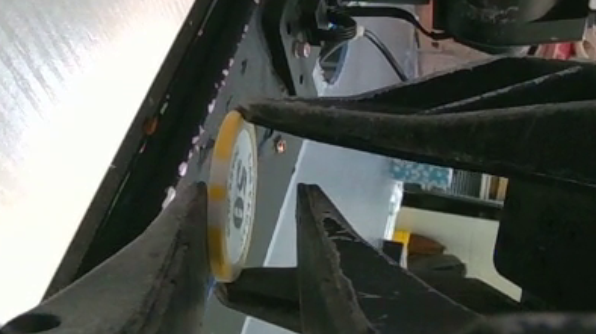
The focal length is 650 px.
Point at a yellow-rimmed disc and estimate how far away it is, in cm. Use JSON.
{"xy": [230, 176], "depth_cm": 13.7}
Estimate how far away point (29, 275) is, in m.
0.187
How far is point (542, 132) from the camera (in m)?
0.118
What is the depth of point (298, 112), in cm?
13.9
